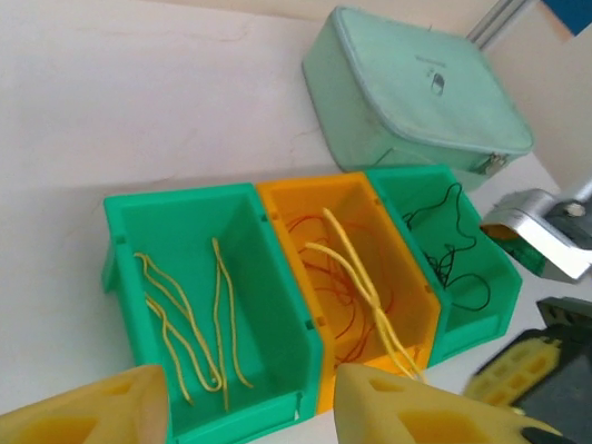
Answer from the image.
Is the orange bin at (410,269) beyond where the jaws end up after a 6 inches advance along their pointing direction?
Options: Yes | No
Yes
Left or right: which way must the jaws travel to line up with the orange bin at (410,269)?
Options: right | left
right
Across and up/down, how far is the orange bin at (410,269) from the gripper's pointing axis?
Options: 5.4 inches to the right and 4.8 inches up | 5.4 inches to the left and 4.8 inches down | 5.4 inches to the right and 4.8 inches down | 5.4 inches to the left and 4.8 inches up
5.4 inches to the right and 4.8 inches down
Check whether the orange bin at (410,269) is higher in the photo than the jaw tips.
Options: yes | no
yes
